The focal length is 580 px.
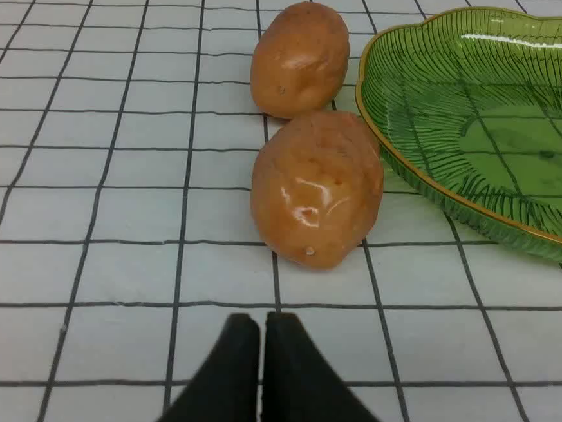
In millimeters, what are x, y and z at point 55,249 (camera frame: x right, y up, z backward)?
(-113, -19, -286)

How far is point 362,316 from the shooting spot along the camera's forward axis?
0.906 ft

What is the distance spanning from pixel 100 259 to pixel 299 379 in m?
0.216

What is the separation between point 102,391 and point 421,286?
15.9 centimetres

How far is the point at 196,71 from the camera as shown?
422 millimetres

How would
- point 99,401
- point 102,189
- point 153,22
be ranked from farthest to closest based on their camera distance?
point 153,22 → point 102,189 → point 99,401

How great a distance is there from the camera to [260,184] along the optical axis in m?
0.273

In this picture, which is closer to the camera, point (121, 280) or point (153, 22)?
point (121, 280)

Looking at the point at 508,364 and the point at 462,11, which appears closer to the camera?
the point at 508,364

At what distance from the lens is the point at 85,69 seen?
1.351 ft

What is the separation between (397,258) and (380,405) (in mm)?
87

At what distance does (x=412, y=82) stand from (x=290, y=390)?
0.345 m

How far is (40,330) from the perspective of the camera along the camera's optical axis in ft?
0.823

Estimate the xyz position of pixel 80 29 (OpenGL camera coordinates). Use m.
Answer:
(-0.158, 0.143, -0.453)

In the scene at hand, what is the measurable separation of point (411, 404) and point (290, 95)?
191 millimetres

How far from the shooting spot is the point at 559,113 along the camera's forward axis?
400mm

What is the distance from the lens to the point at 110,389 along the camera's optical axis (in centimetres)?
23.4

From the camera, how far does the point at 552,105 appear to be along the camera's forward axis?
0.405 m

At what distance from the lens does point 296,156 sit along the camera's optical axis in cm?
26.7

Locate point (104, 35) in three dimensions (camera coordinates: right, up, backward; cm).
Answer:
(-13.8, 13.7, -44.9)

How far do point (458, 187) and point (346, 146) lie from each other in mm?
96

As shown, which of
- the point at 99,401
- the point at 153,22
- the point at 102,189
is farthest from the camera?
the point at 153,22

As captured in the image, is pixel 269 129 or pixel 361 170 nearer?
pixel 361 170
